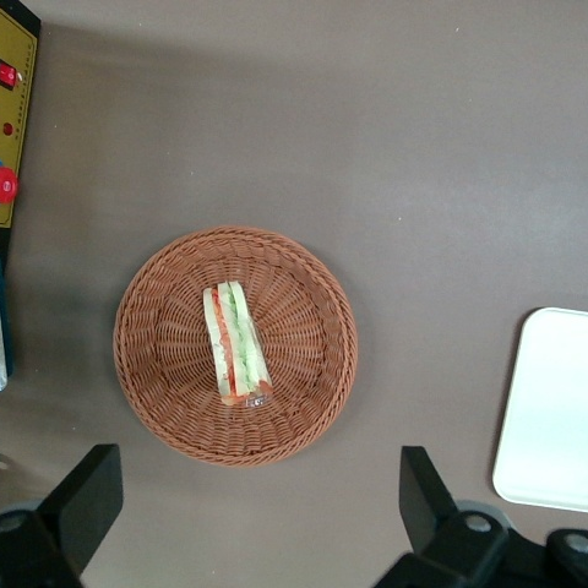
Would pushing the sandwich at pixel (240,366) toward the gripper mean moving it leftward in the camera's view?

No

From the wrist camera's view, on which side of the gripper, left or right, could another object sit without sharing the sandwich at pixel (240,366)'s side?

Right

